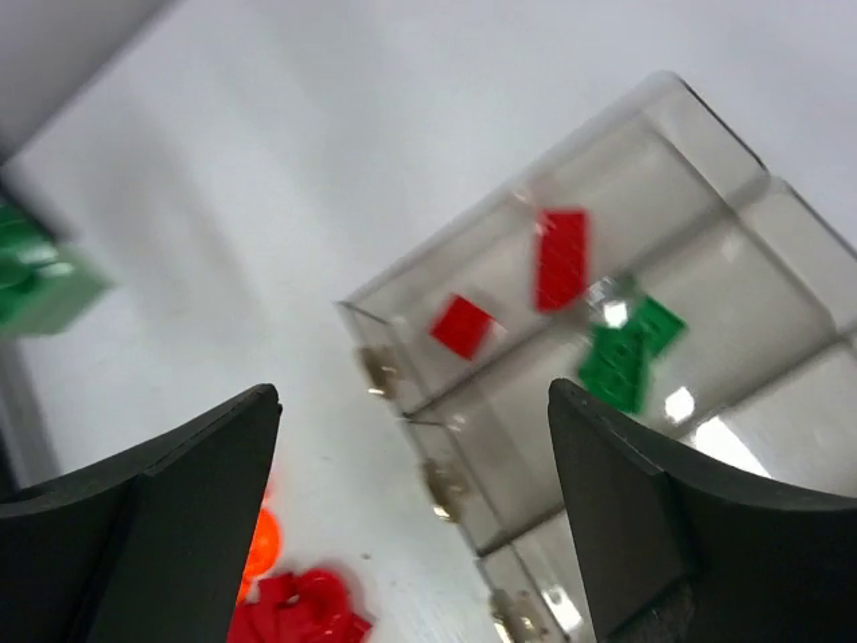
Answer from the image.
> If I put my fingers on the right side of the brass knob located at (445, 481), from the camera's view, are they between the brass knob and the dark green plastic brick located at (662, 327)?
yes
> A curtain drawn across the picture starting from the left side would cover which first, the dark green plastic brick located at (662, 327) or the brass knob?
the brass knob
